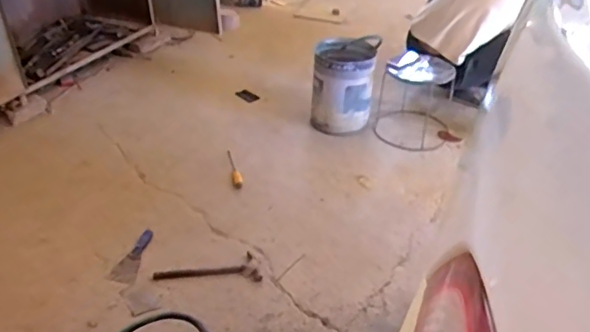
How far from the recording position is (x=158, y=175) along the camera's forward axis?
2132mm

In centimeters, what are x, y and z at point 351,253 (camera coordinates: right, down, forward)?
(18.6, 28.7, 178.9)

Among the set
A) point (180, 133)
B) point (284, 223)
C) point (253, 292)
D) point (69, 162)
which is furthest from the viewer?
point (180, 133)

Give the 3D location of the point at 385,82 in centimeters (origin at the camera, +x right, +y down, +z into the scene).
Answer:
(42.8, -39.9, 258.9)

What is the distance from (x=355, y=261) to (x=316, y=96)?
92.3cm

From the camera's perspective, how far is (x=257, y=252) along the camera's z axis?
1.785m

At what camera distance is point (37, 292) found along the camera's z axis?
1.636m

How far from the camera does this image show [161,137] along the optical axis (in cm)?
233.0

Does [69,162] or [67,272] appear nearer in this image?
[67,272]

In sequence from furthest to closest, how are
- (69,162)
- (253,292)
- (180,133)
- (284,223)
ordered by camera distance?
(180,133) > (69,162) > (284,223) > (253,292)

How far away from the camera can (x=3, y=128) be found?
2.453 metres

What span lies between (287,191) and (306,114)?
26.17 inches

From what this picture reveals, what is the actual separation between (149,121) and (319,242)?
3.519 feet

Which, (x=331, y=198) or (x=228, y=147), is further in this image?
(x=228, y=147)

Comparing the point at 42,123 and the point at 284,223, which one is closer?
the point at 284,223

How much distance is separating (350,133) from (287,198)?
0.589 metres

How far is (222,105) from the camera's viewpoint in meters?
2.619

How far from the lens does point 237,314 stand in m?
1.572

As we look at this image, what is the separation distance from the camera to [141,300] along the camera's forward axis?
5.310ft

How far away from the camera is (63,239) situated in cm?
176.1

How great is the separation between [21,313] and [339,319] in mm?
935

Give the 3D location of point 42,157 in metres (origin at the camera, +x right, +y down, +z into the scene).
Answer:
(-1.022, -0.035, 2.183)

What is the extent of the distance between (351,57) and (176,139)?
2.709 feet
